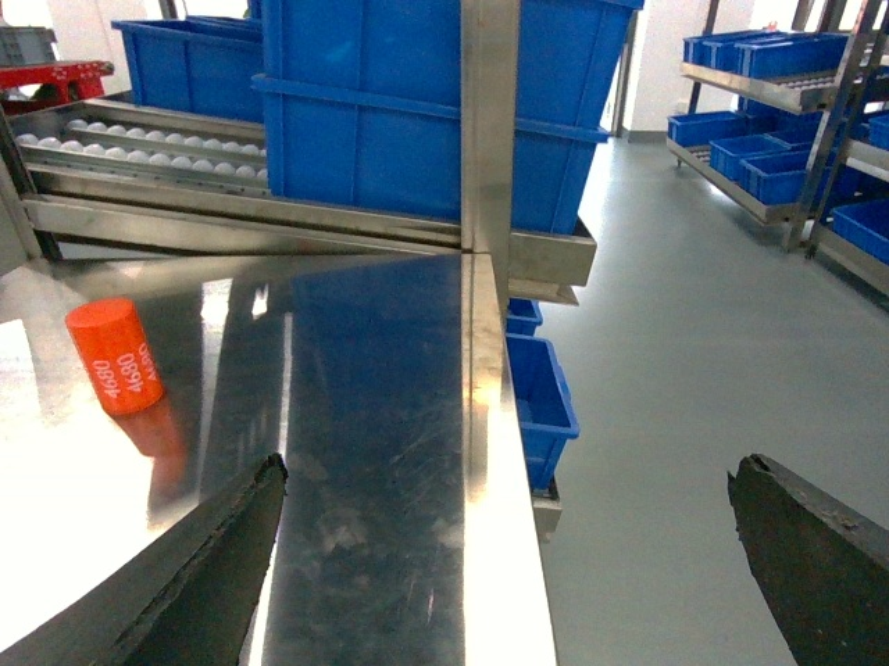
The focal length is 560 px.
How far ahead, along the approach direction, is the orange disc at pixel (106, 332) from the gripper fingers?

Roughly 28.1 centimeters.

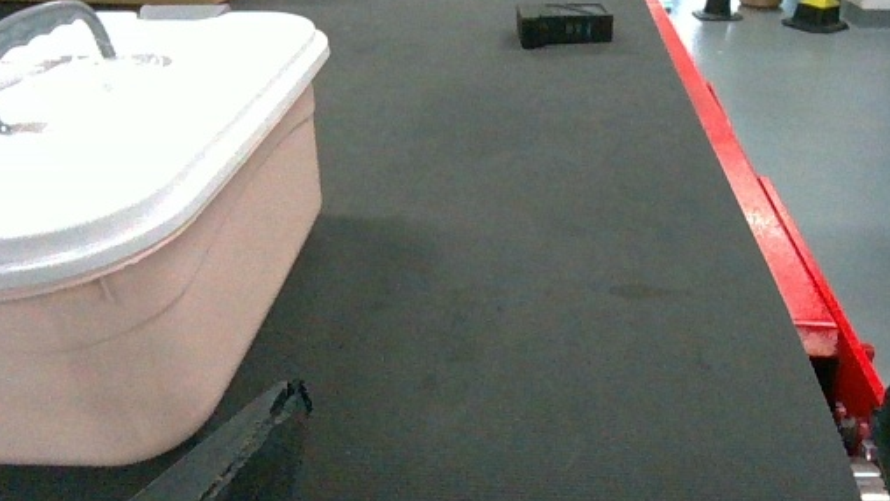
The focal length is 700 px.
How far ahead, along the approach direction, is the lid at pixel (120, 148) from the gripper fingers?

Roughly 22.1 centimeters.

